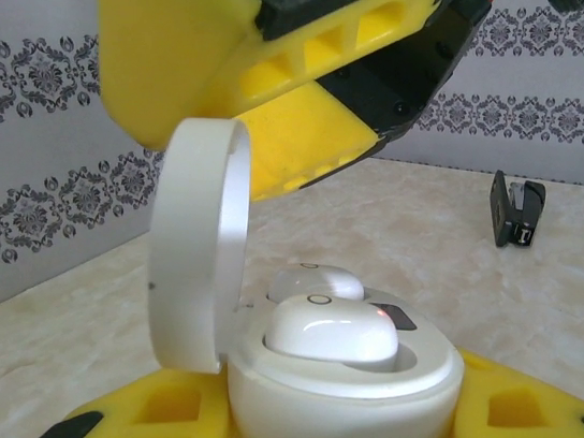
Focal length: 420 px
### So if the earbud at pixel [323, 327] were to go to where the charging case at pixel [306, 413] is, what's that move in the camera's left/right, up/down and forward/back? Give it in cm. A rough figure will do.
0 centimeters left, 1 centimeter down, 1 centimeter back

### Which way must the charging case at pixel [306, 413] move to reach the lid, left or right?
left

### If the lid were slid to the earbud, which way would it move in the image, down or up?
down

